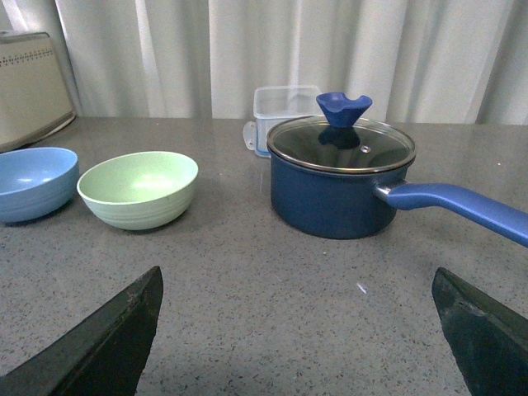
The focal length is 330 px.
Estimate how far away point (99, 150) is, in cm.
60.1
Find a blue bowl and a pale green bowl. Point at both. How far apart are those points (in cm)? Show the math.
Blue bowl: at (30, 179), depth ≈ 44.8 cm
Pale green bowl: at (138, 190), depth ≈ 43.0 cm
Difference in the image plane ≈ 15.8 cm
Depth difference = 44.8 − 43.0 = 1.8 cm
Straight-line distance = √(difference in the image plane² + depth difference²) = √(15.8² + 1.8²) = 15.9 cm
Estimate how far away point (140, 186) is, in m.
0.432
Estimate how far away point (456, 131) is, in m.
0.683
